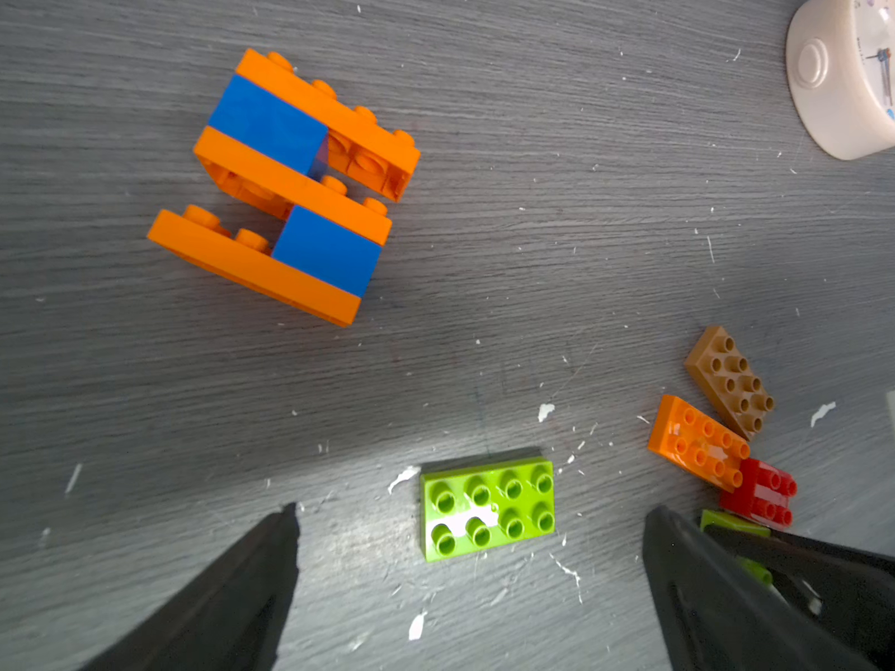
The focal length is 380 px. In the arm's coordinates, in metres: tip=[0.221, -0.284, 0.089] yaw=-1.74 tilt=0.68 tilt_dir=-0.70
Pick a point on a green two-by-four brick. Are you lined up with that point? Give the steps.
Green two-by-four brick: at (486, 508)
Where the gripper would land if it went straight down: (397, 465)
Gap right in the image ≈ 0.039 m
Gap up in the image ≈ -0.019 m
Image right, in the arm's axes = (cos(yaw), sin(yaw)) = (cos(-1.74), sin(-1.74)) = (-0.168, -0.986)
Image up, in the arm's axes = (-sin(yaw), cos(yaw)) = (0.986, -0.168)
Move = gap right × image right + gap up × image up = 0.039 × (-0.168, -0.986) + (-0.019) × (0.986, -0.168) = (-0.025, -0.035) m
New position = tip + move = (0.221, -0.284) + (-0.025, -0.035) = (0.196, -0.319) m
Distance to move = √((-0.025)² + (-0.035)²) = 0.043 m
Lined up (within 0.02 m)? 0.043 ≥ 0.02, so no
